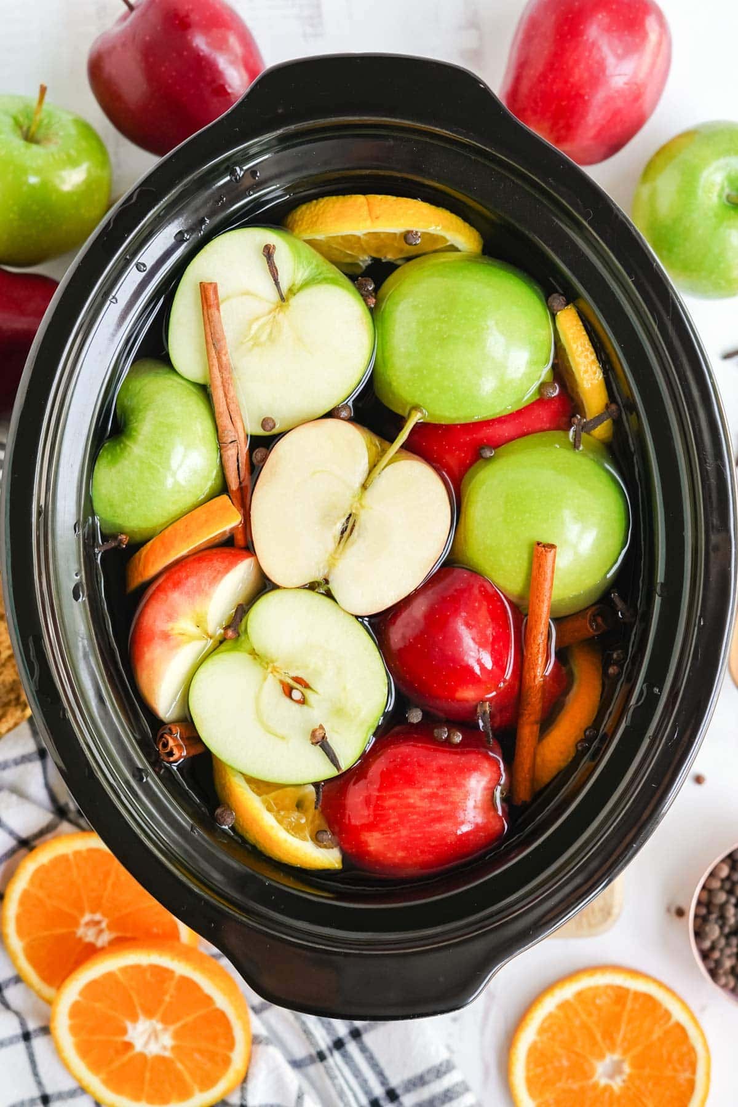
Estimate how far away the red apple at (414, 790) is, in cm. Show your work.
Endpoints: (320, 805), (506, 805)
Actual size ~ 6.9 cm
Size in pixels = 506 - 320 = 186 px
Focal length ~ 1990 px
Distance from the camera = focal length * actual size / size in pixels = 1990 * 6.9 / 186 = 73.8 cm
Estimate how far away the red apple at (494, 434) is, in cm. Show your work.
Endpoints: (431, 466), (559, 386)
Actual size ~ 5.6 cm
Size in pixels = sqrt((559 - 431)**2 + (466 - 386)**2) = 151 px
Distance from the camera = focal length * actual size / size in pixels = 1990 * 5.6 / 151 = 73.8 cm
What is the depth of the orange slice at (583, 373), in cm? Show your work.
Endpoints: (558, 311), (609, 441)
Actual size ~ 5.1 cm
Size in pixels = sqrt((609 - 558)**2 + (441 - 311)**2) = 140 px
Distance from the camera = focal length * actual size / size in pixels = 1990 * 5.1 / 140 = 72.5 cm
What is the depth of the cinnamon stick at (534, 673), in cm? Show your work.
Endpoints: (545, 543), (522, 803)
Actual size ~ 9.7 cm
Size in pixels = sqrt((545 - 522)**2 + (803 - 543)**2) = 261 px
Distance from the camera = focal length * actual size / size in pixels = 1990 * 9.7 / 261 = 74.0 cm
